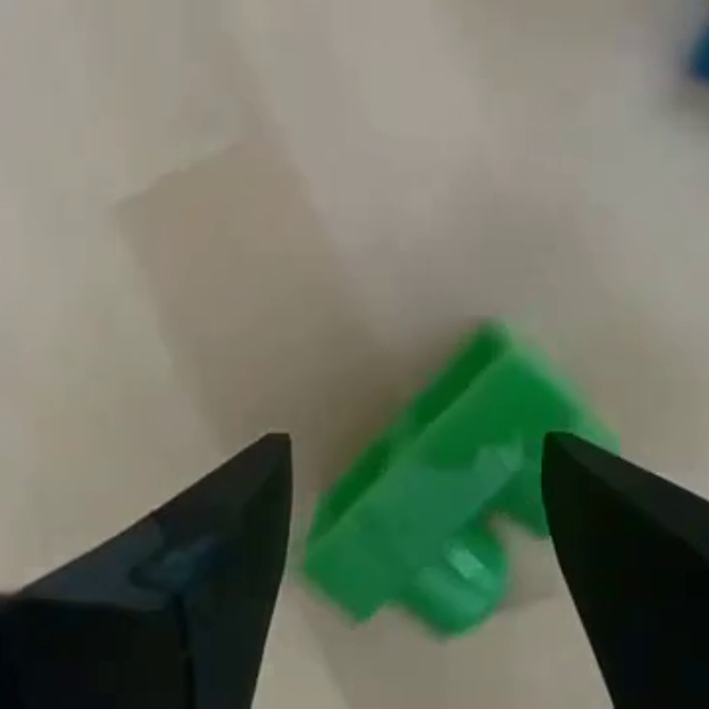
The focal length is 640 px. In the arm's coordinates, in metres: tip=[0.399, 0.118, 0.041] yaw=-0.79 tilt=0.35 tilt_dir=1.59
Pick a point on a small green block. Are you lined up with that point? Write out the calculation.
Small green block: at (453, 501)
Going straight down, the gripper lands at: (437, 446)
Offset right in the picture ≈ 0.003 m
Offset up in the picture ≈ -0.011 m
Picture right, in the arm's axes = (cos(yaw), sin(yaw)) = (cos(-0.79), sin(-0.79)) = (0.704, -0.710)
Picture up, in the arm's axes = (-sin(yaw), cos(yaw)) = (0.710, 0.704)
Move = offset right × picture right + offset up × picture up = 0.003 × (0.704, -0.710) + (-0.011) × (0.710, 0.704) = (-0.006, -0.010) m
Goal = tip + move = (0.399, 0.118) + (-0.006, -0.010) = (0.393, 0.108) m
Distance to move = √((-0.006)² + (-0.010)²) = 0.012 m
Lined up (within 0.02 m)? 0.012 < 0.02, so yes
